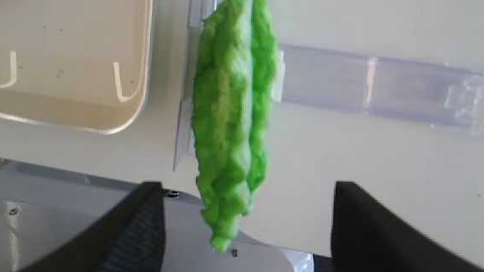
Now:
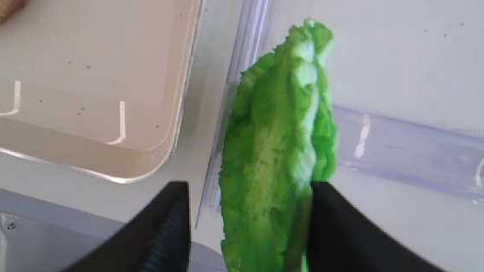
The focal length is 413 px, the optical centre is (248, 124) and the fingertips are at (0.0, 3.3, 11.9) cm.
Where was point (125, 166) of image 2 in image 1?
[107, 120]
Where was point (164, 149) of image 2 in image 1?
[139, 99]
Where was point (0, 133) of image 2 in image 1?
[1, 103]
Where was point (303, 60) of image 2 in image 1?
out of view
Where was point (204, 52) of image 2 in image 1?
[167, 3]
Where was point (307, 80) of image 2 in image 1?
out of view
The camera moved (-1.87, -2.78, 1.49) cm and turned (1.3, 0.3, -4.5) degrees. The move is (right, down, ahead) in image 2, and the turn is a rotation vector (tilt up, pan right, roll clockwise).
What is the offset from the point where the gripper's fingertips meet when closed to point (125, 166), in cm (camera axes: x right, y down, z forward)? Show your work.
Same point in image 1: (107, 120)
Lens distortion: small
Without the rotation = (107, 120) rotated by (-1.3, -0.3, 4.5) degrees = (105, 118)
Disparity in y = 118 - 166 = -48 px
Pixels from centre = 118 - 124 = -6 px
Depth = (focal length · move down - pixels from centre · move ahead) / disparity = (413 · (-2.78) - (-6) · 1.49) / (-48) = (-1148.14 - (-8.94)) / (-48) = -1139.2 / (-48) = 23.7 cm
Right of the camera = (x - centre x) · depth / focal length = (125 - 248) · 23.7 / 413 = -7.1 cm
Down from the camera = (y - centre y) · depth / focal length = (166 - 124) · 23.7 / 413 = 2.4 cm
Offset = (right, down, depth) - fingertips = (-7.1, 2.4, 23.7) - (0.0, 3.3, 11.9) = (-7.1, -0.9, 11.8) cm
If I closed now, would that point be between the fingertips? no
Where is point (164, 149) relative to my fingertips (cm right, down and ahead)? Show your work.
Same point in image 1: (139, 99)
Lens distortion: small
Without the rotation = (139, 99) rotated by (-1.3, -0.3, 4.5) degrees = (139, 100)
Disparity in y = 100 - 149 = -49 px
Pixels from centre = 100 - 124 = -24 px
Depth = (focal length · move down - pixels from centre · move ahead) / disparity = (413 · (-2.78) - (-24) · 1.49) / (-49) = (-1148.14 - (-35.76)) / (-49) = -1112.38 / (-49) = 22.7 cm
Right of the camera = (x - centre x) · depth / focal length = (164 - 248) · 22.7 / 413 = -4.6 cm
Down from the camera = (y - centre y) · depth / focal length = (149 - 124) · 22.7 / 413 = 1.4 cm
Offset = (right, down, depth) - fingertips = (-4.6, 1.4, 22.7) - (0.0, 3.3, 11.9) = (-4.6, -1.9, 10.8) cm
If I closed now, would that point be between the fingertips? no
